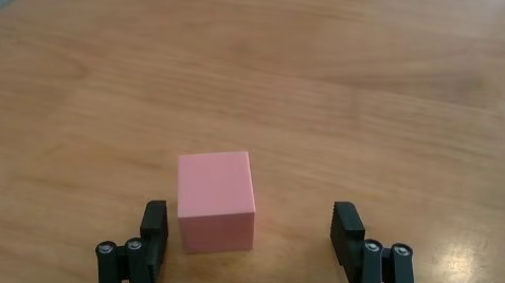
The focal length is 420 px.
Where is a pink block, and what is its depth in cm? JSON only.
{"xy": [215, 199], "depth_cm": 16.1}
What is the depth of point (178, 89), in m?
0.255
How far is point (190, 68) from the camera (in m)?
0.270
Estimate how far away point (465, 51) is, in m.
0.275
